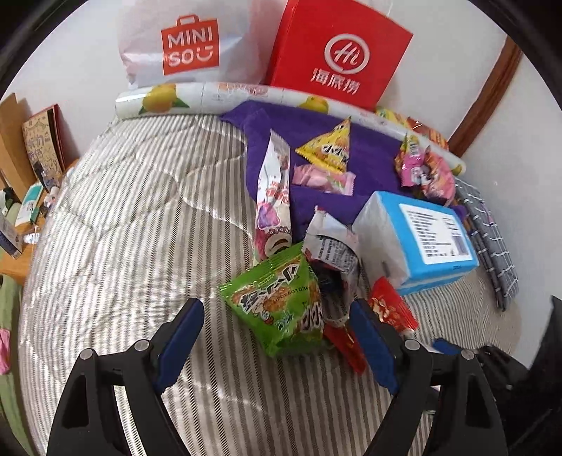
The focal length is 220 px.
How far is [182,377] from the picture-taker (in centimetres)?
11.7

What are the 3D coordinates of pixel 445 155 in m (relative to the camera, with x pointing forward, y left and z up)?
(0.415, -0.456, 0.240)

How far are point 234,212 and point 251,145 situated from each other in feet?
0.23

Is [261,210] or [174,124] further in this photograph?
[174,124]

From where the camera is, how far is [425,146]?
1.257 ft

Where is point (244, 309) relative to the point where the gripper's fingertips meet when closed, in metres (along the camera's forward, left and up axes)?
(0.001, 0.020, -0.007)

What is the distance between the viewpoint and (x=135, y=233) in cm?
16.5

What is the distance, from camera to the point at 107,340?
4.39 inches

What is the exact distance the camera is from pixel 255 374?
0.13 m

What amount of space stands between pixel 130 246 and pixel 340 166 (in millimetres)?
248

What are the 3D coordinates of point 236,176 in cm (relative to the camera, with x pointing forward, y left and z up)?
(23.0, 4.5, 7.5)

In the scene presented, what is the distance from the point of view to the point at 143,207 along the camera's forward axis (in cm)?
18.1

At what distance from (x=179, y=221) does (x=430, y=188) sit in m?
0.31

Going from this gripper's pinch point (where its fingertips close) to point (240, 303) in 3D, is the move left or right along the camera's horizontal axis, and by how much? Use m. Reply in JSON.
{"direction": "left", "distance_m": 0.024}

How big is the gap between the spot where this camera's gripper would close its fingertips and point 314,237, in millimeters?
58

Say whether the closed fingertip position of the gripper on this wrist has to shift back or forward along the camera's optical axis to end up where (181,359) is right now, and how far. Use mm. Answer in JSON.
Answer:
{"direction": "back", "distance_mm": 53}

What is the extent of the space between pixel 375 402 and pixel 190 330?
160mm

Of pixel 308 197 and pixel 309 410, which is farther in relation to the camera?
pixel 308 197

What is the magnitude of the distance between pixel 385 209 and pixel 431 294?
0.14 m

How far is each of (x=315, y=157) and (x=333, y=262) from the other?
6.57 inches

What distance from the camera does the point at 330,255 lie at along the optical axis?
15.0cm

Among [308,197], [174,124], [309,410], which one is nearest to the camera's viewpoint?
[309,410]

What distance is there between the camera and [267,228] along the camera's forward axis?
0.506ft

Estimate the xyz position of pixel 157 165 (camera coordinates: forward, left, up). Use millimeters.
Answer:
(215, 141, 93)

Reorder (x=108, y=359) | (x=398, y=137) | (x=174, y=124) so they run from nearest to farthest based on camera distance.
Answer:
(x=108, y=359)
(x=174, y=124)
(x=398, y=137)

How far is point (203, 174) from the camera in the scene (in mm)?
221

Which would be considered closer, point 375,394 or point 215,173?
point 375,394
